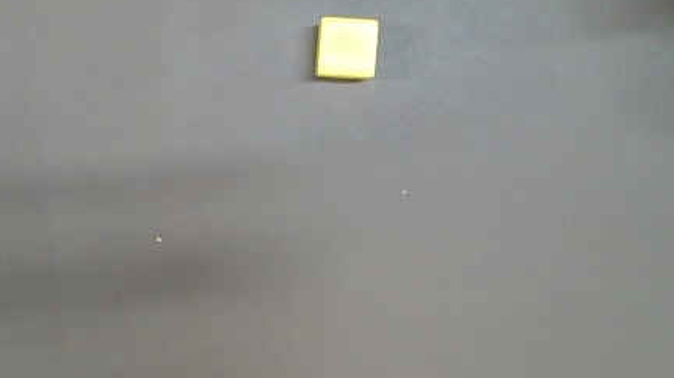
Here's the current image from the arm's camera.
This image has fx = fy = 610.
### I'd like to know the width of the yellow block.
0.049 meters.

